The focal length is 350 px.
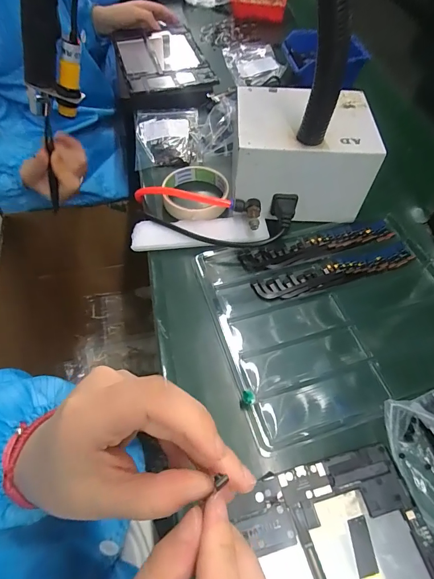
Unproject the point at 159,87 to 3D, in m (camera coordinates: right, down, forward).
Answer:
(-0.098, -0.346, 0.602)

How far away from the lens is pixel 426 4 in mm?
1408

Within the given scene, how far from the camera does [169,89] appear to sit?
1.951ft

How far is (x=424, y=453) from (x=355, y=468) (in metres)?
0.075

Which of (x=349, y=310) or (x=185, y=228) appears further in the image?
(x=185, y=228)

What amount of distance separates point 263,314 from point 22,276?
26.80 inches

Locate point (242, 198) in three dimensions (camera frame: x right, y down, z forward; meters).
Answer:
(0.031, -0.111, 0.426)

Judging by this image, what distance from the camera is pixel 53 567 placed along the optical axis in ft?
0.896

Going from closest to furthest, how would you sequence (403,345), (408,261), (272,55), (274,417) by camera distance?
(274,417) → (403,345) → (408,261) → (272,55)

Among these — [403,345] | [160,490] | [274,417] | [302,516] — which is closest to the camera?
[160,490]

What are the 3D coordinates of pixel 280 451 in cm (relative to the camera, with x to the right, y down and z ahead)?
(5.4, 13.7, 29.7)

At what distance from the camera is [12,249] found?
30.32 inches

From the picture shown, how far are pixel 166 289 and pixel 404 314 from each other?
25.8cm

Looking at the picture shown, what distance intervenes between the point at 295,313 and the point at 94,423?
0.880 feet

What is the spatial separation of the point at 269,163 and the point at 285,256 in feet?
0.344

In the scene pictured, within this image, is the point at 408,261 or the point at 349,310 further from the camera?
the point at 408,261

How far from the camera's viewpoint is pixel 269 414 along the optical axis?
31.4 cm

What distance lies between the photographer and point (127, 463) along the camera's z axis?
16.0cm

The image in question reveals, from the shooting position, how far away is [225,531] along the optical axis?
134 mm

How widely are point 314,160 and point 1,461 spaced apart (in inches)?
14.58

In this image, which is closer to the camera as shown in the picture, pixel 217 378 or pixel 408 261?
pixel 217 378

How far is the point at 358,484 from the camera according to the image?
0.264 m

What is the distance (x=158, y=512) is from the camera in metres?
0.146
